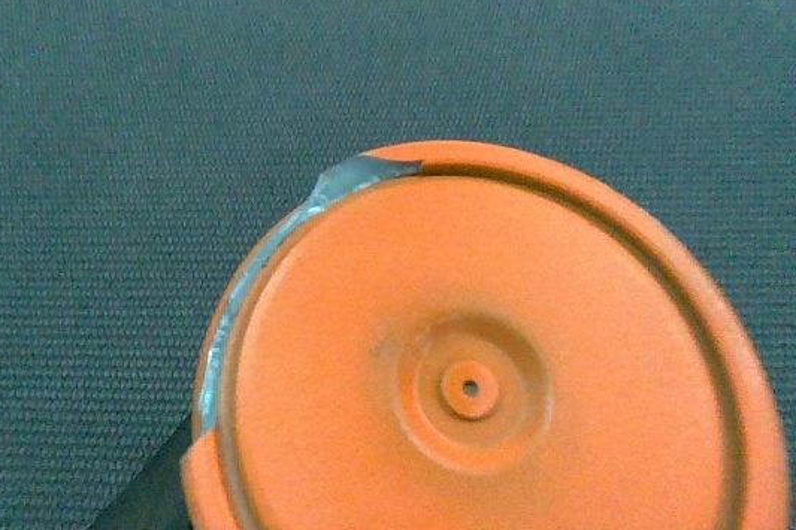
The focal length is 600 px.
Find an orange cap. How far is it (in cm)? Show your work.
Location: (484, 373)
Endpoints: (203, 353), (754, 353)
Span in pixels = 754 - 203 = 551 px
True span ≈ 5.7 cm
Depth = focal length * true span / span in pixels = 600 * 5.7 / 551 = 6.2 cm
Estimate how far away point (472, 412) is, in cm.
6.0
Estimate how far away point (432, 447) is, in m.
0.061
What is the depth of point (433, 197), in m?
0.067
